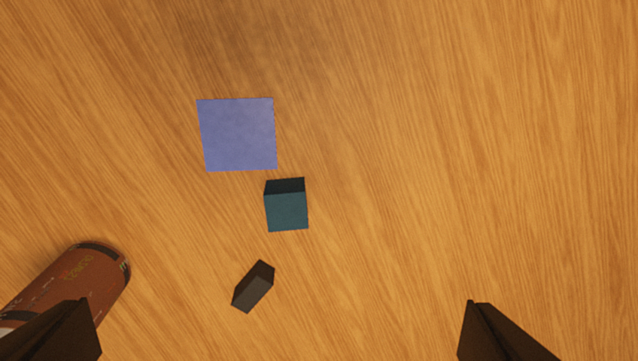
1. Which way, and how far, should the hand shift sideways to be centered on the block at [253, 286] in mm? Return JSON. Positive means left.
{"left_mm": 54}
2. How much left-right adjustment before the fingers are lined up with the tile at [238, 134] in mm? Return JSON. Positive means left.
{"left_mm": 62}
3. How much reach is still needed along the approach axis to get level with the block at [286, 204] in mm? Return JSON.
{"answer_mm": 210}
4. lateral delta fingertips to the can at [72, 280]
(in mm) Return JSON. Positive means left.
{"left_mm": 193}
